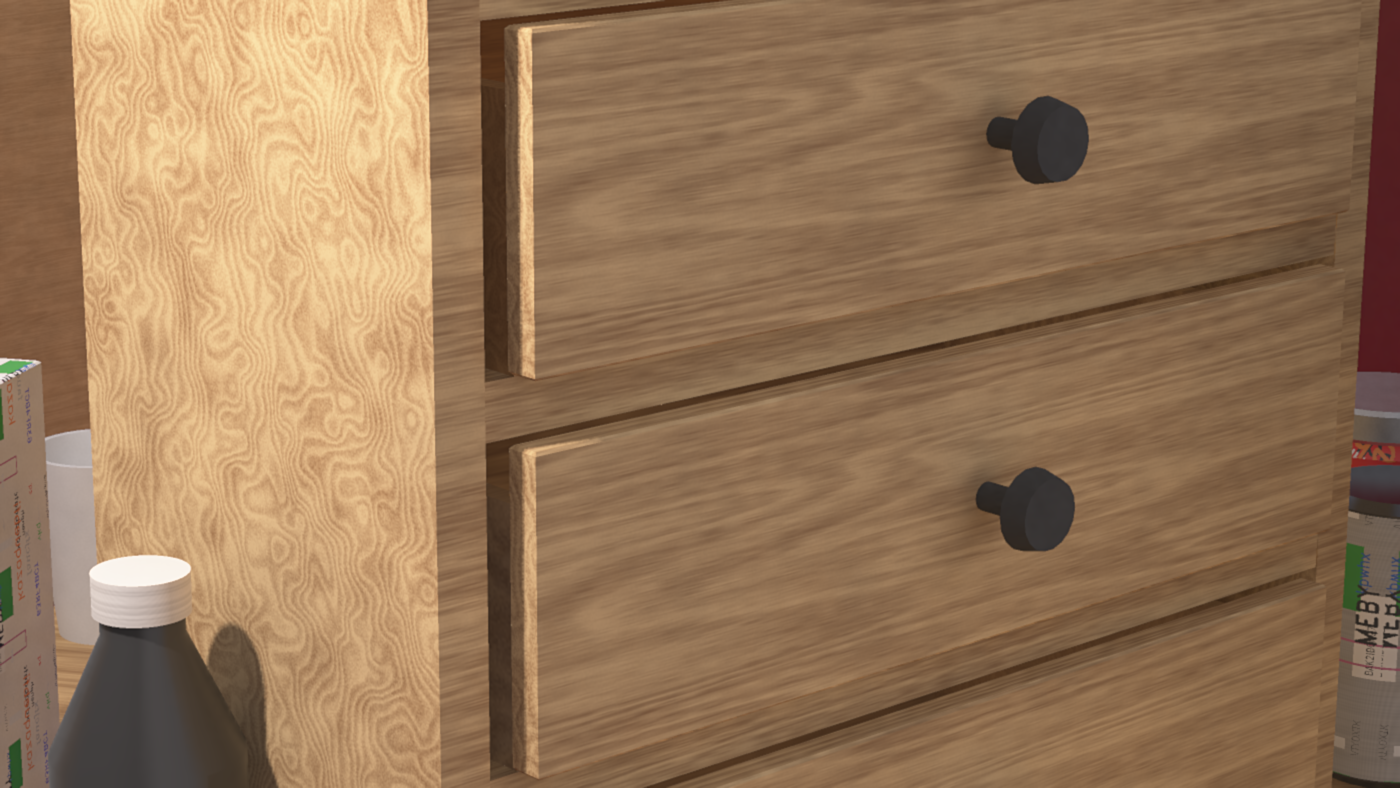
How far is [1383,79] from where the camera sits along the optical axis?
1618 mm

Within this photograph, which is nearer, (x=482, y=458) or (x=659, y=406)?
(x=482, y=458)

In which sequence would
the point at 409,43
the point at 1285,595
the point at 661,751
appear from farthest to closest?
the point at 1285,595
the point at 661,751
the point at 409,43

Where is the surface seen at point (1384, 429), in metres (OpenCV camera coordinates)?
(0.290, 0.015, 1.294)

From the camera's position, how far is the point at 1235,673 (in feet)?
3.630

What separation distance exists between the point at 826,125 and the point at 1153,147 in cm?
15.4

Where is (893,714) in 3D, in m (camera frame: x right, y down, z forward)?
(0.063, 0.105, 1.000)

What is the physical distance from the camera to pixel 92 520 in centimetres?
139.1

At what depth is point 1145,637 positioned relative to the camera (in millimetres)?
1075

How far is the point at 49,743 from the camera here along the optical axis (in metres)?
1.120

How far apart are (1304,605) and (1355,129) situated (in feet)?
0.577

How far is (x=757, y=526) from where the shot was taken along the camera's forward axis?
3.041 feet

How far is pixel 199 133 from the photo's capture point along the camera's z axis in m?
0.916

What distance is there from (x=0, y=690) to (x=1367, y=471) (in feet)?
1.843

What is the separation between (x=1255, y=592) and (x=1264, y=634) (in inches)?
2.35

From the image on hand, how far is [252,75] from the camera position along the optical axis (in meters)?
0.890

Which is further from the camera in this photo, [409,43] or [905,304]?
[905,304]

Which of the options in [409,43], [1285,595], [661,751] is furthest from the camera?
[1285,595]

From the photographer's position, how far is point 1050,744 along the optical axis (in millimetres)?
1043

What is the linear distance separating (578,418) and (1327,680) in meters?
0.406

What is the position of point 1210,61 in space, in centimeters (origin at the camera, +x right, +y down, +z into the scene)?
(17.2, -11.2, 102.9)

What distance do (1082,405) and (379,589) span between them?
0.264m

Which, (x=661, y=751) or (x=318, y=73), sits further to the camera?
(x=661, y=751)
